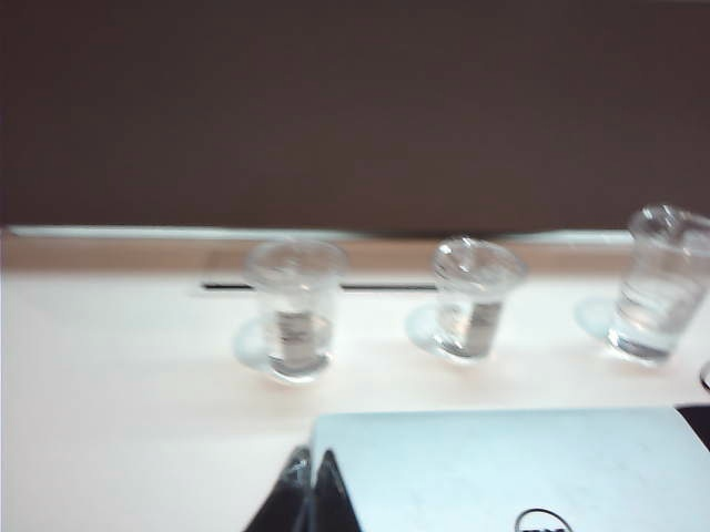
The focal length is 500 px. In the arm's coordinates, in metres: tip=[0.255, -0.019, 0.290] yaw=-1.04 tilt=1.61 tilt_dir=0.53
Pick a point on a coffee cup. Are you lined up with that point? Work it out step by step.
Coffee cup: pixel (476, 297)
Where the gripper would land, going straight down: below the image
Gap right in the image ≈ 0.113 m
Gap up in the image ≈ 0.339 m
Image right, in the arm's axes = (cos(yaw), sin(yaw)) = (cos(-1.04), sin(-1.04)) = (0.506, -0.862)
Image up, in the arm's axes = (-sin(yaw), cos(yaw)) = (0.862, 0.506)
Move = gap right · image right + gap up · image up = 0.113 · (0.506, -0.862) + 0.339 · (0.862, 0.506) = (0.349, 0.074) m
Target = tip + move = (0.255, -0.019) + (0.349, 0.074) = (0.604, 0.055) m
Distance to move = √(0.349² + 0.074²) = 0.357 m
Lined up (within 0.02 m)? 0.357 ≥ 0.02, so no
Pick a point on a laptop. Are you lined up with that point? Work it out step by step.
Laptop: pixel (499, 467)
Where the gripper would land, going straight down: below the image
Gap right in the image ≈ 0.116 m
Gap up in the image ≈ 0.214 m
Image right, in the arm's axes = (cos(yaw), sin(yaw)) = (cos(-1.04), sin(-1.04)) = (0.506, -0.862)
Image up, in the arm's axes = (-sin(yaw), cos(yaw)) = (0.862, 0.506)
Move = gap right · image right + gap up · image up = 0.116 · (0.506, -0.862) + 0.214 · (0.862, 0.506) = (0.243, 0.008) m
Target = tip + move = (0.255, -0.019) + (0.243, 0.008) = (0.498, -0.011) m
Distance to move = √(0.243² + 0.008²) = 0.243 m
Lined up (within 0.02 m)? 0.243 ≥ 0.02, so no
